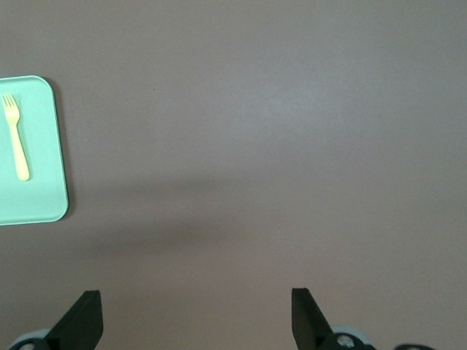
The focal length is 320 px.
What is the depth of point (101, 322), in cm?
14.7
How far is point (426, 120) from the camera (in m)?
0.555
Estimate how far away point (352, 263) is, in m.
0.591
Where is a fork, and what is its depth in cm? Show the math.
Pixel: (16, 137)
Opposite edges: (8, 94), (25, 180)
Size in the image = √((25 − 8)² + (180 − 94)²) = 88 px
Physical size ≈ 15.8 cm
Distance from the camera = focal length × physical size / size in the image = 320 × 15.8 / 88 = 57.5 cm
